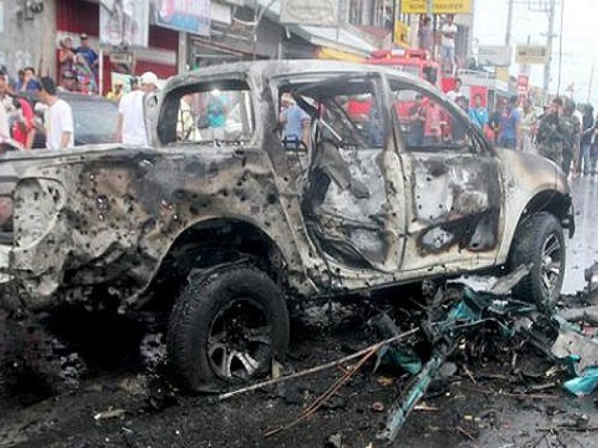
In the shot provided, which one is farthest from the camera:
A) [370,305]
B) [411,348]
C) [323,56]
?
[323,56]

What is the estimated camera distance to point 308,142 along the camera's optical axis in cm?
525

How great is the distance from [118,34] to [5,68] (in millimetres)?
1946

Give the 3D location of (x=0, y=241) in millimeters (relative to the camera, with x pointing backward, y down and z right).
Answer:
(-3972, 92, -1605)

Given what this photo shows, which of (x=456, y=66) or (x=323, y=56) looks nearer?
(x=323, y=56)

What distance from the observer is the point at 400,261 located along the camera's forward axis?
16.7ft

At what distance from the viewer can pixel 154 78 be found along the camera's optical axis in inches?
365

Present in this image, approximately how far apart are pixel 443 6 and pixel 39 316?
20.3 metres

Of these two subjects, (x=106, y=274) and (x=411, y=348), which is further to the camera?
(x=411, y=348)

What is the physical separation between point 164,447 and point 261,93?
2213 mm

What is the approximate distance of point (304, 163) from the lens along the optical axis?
16.6 ft

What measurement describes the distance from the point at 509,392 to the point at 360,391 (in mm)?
907

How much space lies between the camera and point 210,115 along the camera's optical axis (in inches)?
209

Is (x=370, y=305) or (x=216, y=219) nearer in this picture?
(x=216, y=219)

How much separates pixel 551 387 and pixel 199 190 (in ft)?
8.08

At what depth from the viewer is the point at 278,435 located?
3.80m

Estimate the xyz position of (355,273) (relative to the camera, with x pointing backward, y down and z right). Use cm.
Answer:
(-489, 33, 38)

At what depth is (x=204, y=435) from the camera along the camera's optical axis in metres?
3.78

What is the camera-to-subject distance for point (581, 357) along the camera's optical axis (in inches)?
179

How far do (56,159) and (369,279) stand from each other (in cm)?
220

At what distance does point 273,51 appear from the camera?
21476mm

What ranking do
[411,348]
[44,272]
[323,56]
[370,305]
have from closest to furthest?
[44,272], [411,348], [370,305], [323,56]

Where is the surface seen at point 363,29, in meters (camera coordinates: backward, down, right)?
(-27.58, -7.35, 2.44)
